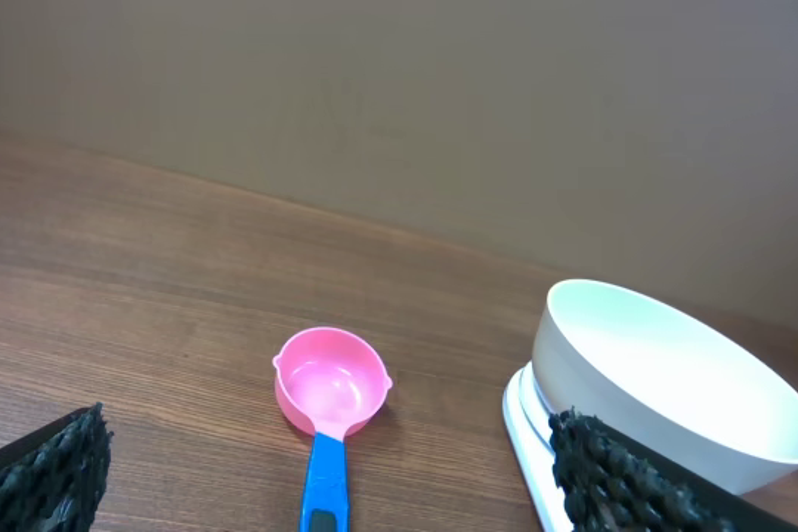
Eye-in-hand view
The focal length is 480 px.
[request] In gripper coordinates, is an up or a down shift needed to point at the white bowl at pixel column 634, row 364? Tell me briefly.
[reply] It's down.
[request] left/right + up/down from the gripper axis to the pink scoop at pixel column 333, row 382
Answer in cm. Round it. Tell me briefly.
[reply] It's 1 centimeter left and 15 centimeters down.
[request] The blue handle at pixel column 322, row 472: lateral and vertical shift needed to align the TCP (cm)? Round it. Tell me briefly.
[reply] Approximately 1 centimeter to the left and 14 centimeters down.
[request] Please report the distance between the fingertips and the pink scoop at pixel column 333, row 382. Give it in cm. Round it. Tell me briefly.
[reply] approx 24 centimeters
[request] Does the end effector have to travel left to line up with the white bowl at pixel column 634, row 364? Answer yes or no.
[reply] No
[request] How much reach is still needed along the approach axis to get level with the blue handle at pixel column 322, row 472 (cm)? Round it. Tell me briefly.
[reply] Around 11 centimeters to go.
